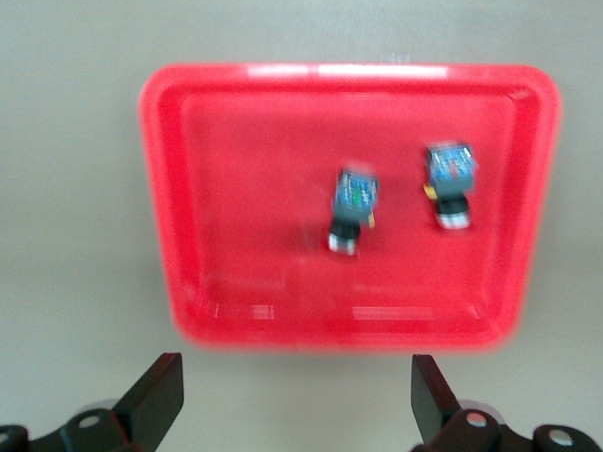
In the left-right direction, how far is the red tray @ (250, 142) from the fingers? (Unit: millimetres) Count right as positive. -54
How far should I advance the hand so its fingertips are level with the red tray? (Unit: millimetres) 188
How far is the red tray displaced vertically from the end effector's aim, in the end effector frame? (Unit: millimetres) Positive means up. 111
